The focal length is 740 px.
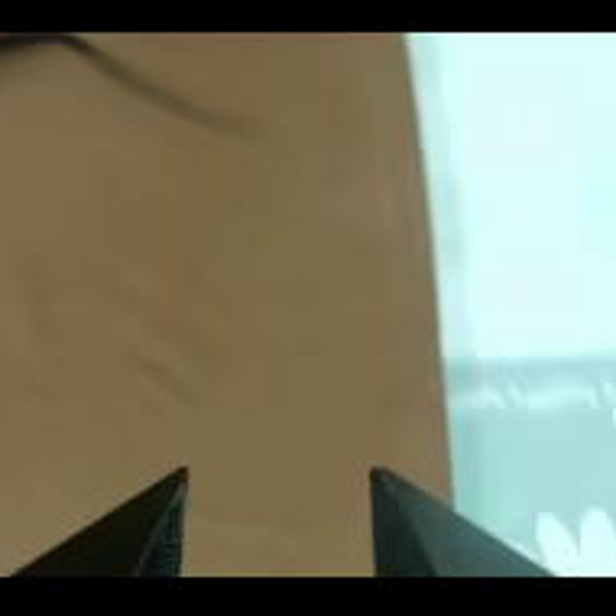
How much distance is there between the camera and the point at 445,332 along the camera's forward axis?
33.1cm

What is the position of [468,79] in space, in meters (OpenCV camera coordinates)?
(0.064, -0.091, 0.306)

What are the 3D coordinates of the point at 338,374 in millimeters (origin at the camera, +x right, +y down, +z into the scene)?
(14, 31, 344)

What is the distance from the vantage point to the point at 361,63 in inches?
12.29

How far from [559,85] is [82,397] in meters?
0.251

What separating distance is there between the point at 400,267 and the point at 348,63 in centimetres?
8.8

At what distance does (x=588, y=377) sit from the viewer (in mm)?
313

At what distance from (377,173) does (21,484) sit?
0.230 m

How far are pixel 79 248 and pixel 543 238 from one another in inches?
8.16

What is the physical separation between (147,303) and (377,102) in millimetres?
139

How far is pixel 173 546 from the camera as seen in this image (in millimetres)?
173

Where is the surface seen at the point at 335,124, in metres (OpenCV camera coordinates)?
(0.012, -0.078, 0.321)

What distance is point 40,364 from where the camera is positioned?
1.166 feet

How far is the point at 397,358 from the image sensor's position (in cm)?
33.7

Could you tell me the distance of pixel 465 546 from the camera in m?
0.143

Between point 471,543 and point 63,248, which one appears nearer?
point 471,543

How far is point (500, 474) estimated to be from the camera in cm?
33.4

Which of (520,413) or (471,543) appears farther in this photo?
(520,413)

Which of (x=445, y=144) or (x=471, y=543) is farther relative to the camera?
(x=445, y=144)

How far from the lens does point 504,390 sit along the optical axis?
327mm

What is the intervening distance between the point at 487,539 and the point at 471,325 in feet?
0.610
